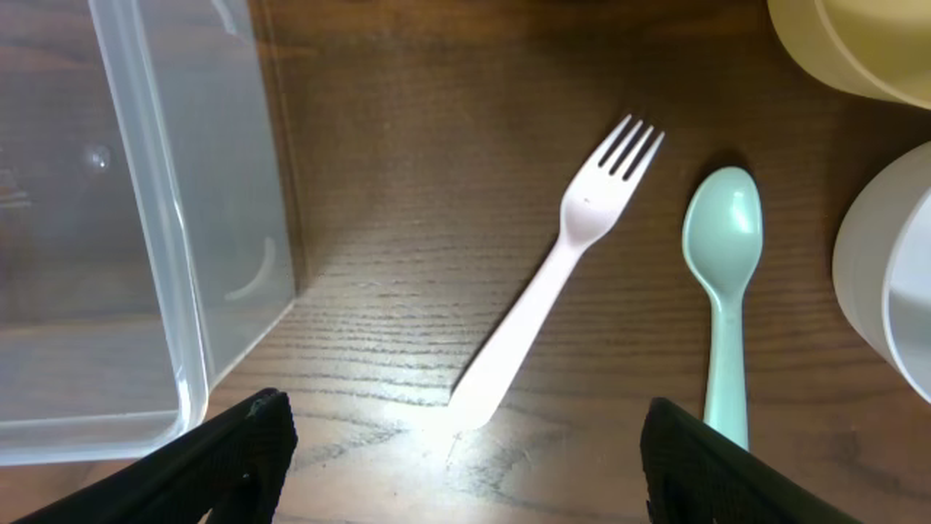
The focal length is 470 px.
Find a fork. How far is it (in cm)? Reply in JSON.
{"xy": [602, 187], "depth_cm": 20.4}
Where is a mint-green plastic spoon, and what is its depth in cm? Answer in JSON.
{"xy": [722, 232], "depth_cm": 19.9}
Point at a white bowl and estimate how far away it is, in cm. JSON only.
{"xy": [883, 237], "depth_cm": 16.9}
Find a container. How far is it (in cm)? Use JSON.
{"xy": [89, 136], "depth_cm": 21.7}
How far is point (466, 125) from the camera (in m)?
0.21
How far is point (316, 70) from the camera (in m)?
0.21
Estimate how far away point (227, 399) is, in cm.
24.4
